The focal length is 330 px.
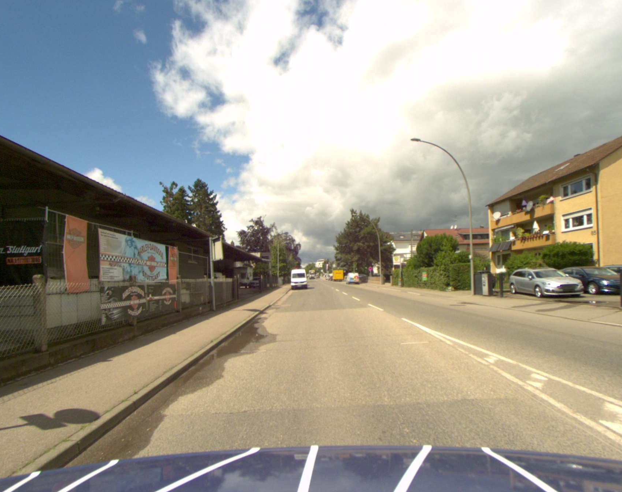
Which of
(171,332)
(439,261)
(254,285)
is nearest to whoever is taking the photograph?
(171,332)

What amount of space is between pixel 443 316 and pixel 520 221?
1097 inches

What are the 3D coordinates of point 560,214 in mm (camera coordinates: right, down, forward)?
(21806, -2688, 29252)

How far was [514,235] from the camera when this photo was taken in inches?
1407

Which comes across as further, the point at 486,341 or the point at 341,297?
the point at 341,297

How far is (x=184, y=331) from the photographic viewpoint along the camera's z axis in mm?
9951

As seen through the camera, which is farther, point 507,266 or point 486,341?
point 507,266

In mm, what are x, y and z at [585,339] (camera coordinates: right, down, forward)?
(6517, 2232, 7646)

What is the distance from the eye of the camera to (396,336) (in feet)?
28.1

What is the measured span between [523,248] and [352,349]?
33.6 meters

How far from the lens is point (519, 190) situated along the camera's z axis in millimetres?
35596

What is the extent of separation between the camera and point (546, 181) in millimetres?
31225

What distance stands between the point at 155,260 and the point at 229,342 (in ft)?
16.6

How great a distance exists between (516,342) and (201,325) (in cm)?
924

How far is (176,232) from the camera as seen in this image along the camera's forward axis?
20500mm

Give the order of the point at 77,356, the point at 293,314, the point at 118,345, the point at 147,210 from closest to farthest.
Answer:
1. the point at 77,356
2. the point at 118,345
3. the point at 147,210
4. the point at 293,314

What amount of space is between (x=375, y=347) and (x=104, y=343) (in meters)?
5.91

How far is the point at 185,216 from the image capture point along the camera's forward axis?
2659 inches

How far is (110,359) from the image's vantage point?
21.6 feet

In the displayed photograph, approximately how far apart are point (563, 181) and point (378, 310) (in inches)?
990

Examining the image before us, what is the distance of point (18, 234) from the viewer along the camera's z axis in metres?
6.95

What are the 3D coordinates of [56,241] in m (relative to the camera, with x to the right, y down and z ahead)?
(-6.03, -0.07, 8.02)

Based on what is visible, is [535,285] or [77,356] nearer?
[77,356]
